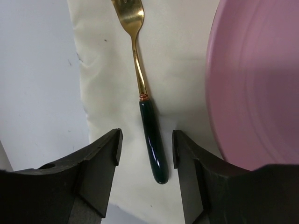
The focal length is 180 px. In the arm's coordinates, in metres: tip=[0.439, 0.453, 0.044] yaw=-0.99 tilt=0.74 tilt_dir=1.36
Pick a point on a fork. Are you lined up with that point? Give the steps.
Fork: at (150, 133)
Where the gripper would land, going straight down: (150, 131)
Gap right in the image ≈ 0.000 m
Gap up in the image ≈ -0.002 m
Image right, in the arm's axes = (cos(yaw), sin(yaw)) = (cos(-0.99), sin(-0.99)) = (0.549, -0.836)
Image up, in the arm's axes = (-sin(yaw), cos(yaw)) = (0.836, 0.549)
Move = gap right · image right + gap up · image up = 0.000 · (0.549, -0.836) + (-0.002) · (0.836, 0.549) = (-0.002, -0.001) m
Target = tip + move = (0.439, 0.453) + (-0.002, -0.001) = (0.437, 0.452) m
Length of the move = √((-0.002)² + (-0.001)²) = 0.002 m
Lined up (within 0.02 m)? 0.002 < 0.02, so yes
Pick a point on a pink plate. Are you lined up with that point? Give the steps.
Pink plate: at (254, 79)
Where the gripper would land, going straight down: (150, 131)
Gap right in the image ≈ 0.069 m
Gap up in the image ≈ 0.050 m
Image right, in the arm's axes = (cos(yaw), sin(yaw)) = (cos(-0.99), sin(-0.99)) = (0.549, -0.836)
Image up, in the arm's axes = (-sin(yaw), cos(yaw)) = (0.836, 0.549)
Move = gap right · image right + gap up · image up = 0.069 · (0.549, -0.836) + 0.050 · (0.836, 0.549) = (0.080, -0.030) m
Target = tip + move = (0.439, 0.453) + (0.080, -0.030) = (0.519, 0.423) m
Length of the move = √(0.080² + (-0.030)²) = 0.085 m
Lined up (within 0.02 m)? 0.085 ≥ 0.02, so no
